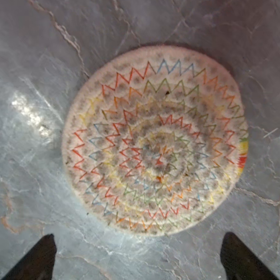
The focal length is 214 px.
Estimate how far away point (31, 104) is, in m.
0.111
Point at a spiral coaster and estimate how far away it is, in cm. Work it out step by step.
Pixel: (154, 140)
Edges: (66, 173), (244, 109)
Span in pixels = √((244 - 66)² + (173 - 109)²) = 189 px
Physical span ≈ 10.2 cm
Distance from the camera = focal length × physical span / span in pixels = 214 × 10.2 / 189 = 11.5 cm
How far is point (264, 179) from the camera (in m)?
0.140
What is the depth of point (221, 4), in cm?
10.5
